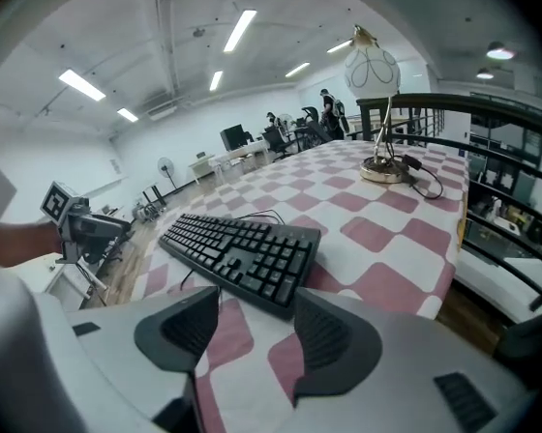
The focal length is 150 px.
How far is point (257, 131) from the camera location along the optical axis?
5.798 metres

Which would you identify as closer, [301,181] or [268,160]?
[301,181]

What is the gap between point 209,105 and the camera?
466.8 cm

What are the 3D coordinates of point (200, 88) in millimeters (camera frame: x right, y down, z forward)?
(-2498, -4807, 4037)

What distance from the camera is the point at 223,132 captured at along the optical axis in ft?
9.381

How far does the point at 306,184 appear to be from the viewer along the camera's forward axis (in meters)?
0.459

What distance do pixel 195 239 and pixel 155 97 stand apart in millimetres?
5916

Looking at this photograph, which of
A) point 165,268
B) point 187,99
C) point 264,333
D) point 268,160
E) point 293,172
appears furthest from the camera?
point 187,99

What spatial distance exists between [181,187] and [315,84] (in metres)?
7.097

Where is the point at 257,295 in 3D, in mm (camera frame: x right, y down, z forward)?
(-16, 102, 175)

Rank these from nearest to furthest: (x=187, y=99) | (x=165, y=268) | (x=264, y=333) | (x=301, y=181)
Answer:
(x=264, y=333)
(x=165, y=268)
(x=301, y=181)
(x=187, y=99)

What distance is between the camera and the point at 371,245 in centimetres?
21.6

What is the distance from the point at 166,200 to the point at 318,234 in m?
5.566

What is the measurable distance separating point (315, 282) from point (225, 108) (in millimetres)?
6778

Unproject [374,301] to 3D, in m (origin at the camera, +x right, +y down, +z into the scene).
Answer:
(0.131, 0.105, 0.151)

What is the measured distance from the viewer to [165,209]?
3588 millimetres

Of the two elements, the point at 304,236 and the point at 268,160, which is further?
the point at 268,160

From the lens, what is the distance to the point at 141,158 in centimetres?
418.3

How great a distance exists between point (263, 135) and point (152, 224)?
3767mm

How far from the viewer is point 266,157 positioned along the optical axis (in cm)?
324.3

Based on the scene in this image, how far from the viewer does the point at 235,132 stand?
2912 millimetres

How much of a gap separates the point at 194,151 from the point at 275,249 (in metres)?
6.213

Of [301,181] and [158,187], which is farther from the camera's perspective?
[158,187]
